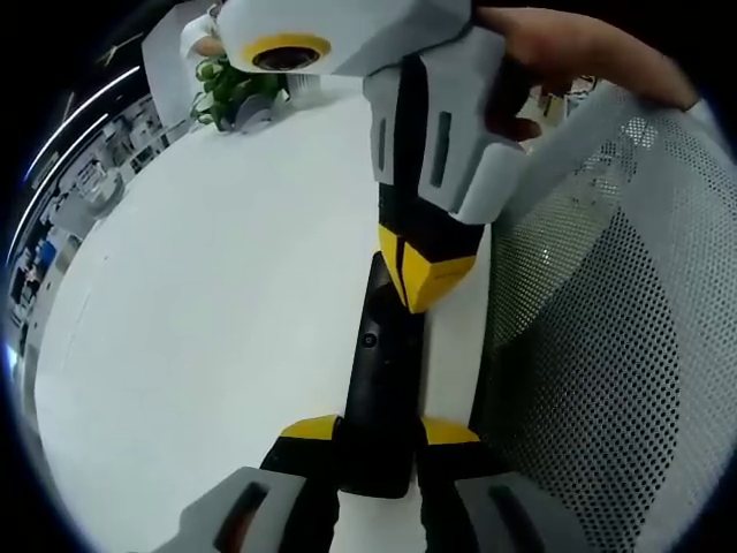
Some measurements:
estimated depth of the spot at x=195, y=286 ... 177 mm
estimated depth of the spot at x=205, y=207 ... 243 mm
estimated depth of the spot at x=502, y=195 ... 69 mm
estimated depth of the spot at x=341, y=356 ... 146 mm
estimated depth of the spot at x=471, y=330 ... 154 mm
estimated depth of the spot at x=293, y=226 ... 209 mm
